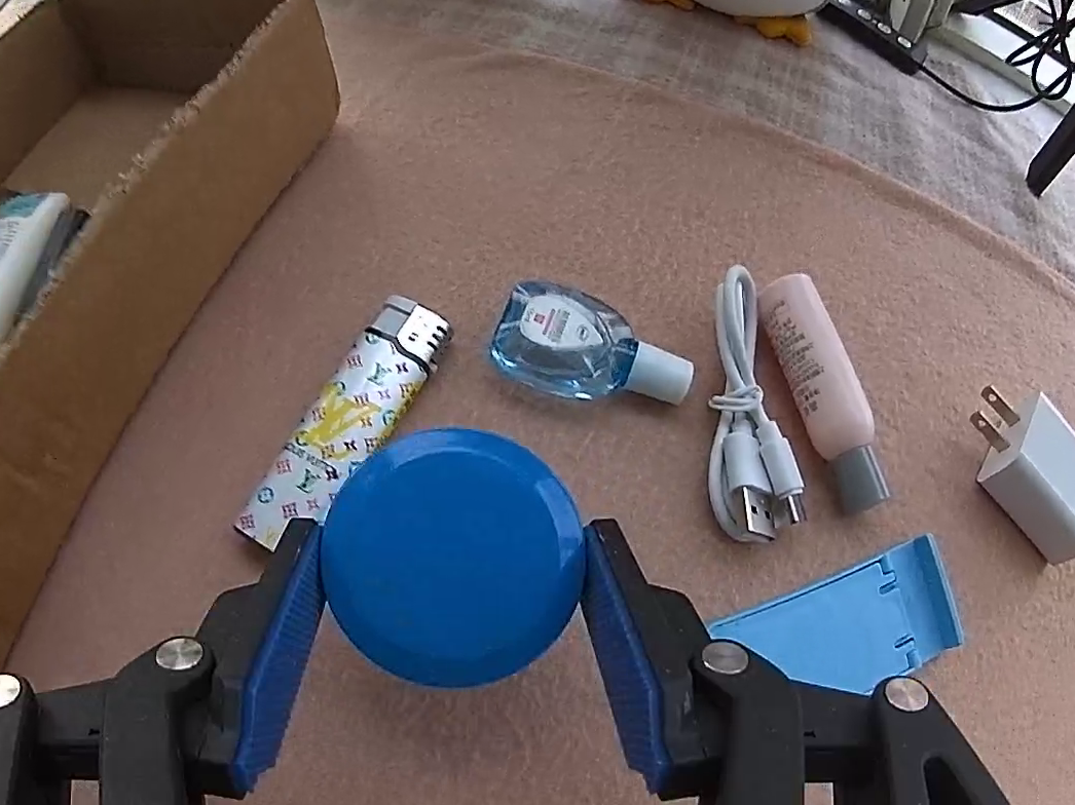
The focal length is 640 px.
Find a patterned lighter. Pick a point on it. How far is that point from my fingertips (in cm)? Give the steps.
Where the fingertips would meet: pixel (456, 546), depth ≈ 12.9 cm
Patterned lighter: pixel (361, 408), depth ≈ 16.8 cm
Forward = object depth − fingertip depth = 16.8 − 12.9 = 3.9 cm
Right of the fingertips ≈ -2.5 cm
Down from the fingertips ≈ -2.7 cm
Distance = √(forward² + right² + down²) = √(3.9² + (-2.5)² + (-2.7)²) = 5.4 cm
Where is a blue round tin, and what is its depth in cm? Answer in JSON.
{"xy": [448, 582], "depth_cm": 10.2}
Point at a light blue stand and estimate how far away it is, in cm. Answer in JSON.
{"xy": [849, 618], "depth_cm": 13.5}
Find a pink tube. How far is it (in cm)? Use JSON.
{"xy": [818, 377], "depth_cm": 15.4}
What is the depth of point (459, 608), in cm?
10.0
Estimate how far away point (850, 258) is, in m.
0.19
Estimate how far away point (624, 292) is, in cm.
19.1
